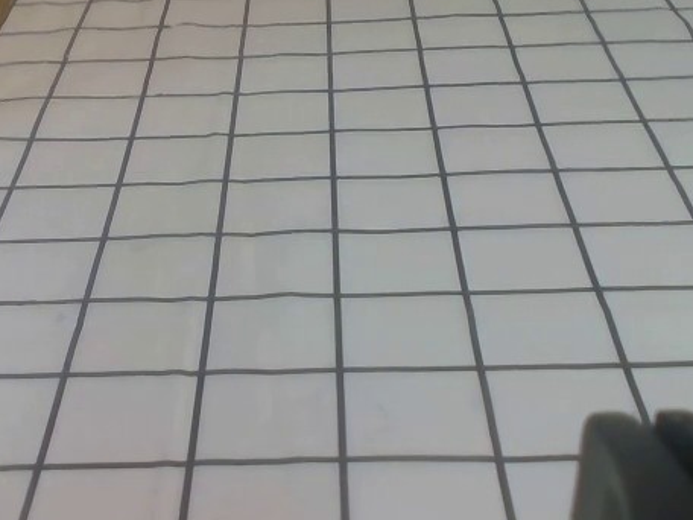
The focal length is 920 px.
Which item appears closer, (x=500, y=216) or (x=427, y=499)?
(x=427, y=499)

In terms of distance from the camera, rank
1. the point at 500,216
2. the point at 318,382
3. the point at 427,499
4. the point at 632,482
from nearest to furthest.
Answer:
the point at 632,482 < the point at 427,499 < the point at 318,382 < the point at 500,216

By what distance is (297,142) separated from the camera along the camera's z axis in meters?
0.432

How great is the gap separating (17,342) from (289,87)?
20.7cm

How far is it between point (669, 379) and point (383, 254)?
0.376 ft

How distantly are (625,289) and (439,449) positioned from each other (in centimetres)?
10.5

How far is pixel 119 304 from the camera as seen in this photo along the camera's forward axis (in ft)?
1.133

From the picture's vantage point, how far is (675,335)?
0.327 meters

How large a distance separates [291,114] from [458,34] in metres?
0.118

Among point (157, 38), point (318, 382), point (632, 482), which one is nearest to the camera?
point (632, 482)

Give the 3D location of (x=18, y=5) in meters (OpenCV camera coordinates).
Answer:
(-0.200, -0.156, 0.561)

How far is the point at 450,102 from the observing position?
456 millimetres

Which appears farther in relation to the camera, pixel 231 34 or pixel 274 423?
pixel 231 34

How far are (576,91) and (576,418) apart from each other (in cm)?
21.3

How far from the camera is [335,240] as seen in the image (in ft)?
1.222

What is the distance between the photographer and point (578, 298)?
1.123 feet

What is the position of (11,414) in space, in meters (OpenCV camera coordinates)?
(-0.113, 0.052, 0.303)

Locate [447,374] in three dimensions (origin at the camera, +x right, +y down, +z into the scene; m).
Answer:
(0.034, 0.039, 0.313)

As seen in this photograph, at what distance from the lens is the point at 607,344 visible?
324 millimetres

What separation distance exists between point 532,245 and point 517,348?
60mm

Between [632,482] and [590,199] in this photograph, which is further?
[590,199]

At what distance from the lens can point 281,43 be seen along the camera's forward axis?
511 millimetres

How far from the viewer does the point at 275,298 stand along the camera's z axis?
34.6 cm
